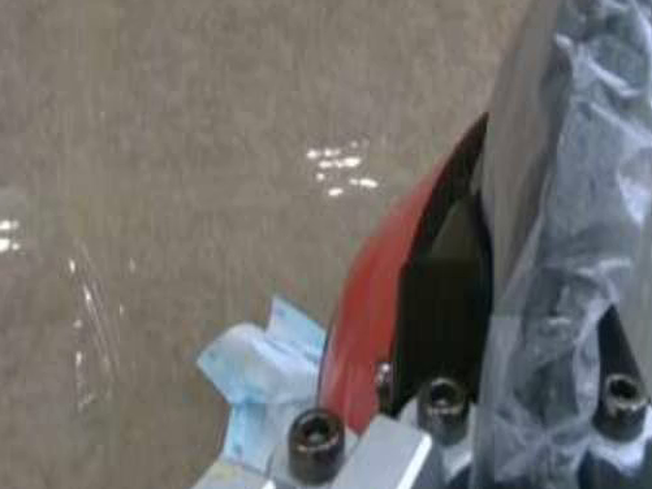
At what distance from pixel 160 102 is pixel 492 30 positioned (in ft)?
1.127

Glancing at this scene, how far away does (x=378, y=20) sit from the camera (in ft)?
2.132

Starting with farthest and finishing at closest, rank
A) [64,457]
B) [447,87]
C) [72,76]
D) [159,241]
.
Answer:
[447,87] → [72,76] → [159,241] → [64,457]

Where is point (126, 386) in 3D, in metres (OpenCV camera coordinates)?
(-0.134, 0.074, 0.468)

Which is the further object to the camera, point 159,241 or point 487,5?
point 487,5

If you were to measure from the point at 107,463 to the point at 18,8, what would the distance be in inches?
12.62

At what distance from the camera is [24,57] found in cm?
57.2

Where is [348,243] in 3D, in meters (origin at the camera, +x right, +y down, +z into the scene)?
(0.022, -0.001, 0.537)

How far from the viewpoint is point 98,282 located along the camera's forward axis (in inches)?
19.61

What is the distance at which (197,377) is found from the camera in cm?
47.6

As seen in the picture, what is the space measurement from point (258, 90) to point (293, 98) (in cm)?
3.1

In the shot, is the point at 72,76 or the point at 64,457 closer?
the point at 64,457

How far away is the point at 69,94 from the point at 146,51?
0.227 ft

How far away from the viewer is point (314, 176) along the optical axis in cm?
56.1

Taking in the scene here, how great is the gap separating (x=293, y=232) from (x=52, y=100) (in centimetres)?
21.0

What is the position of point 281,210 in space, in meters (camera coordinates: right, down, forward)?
(-0.033, -0.022, 0.543)

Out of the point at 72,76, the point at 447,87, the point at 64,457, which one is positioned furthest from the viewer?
the point at 447,87

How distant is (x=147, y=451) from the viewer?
1.482 feet

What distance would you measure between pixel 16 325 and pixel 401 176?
0.308 meters

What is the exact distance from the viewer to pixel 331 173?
1.851 ft

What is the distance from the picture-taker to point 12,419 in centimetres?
45.1

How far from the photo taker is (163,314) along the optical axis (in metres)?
0.493
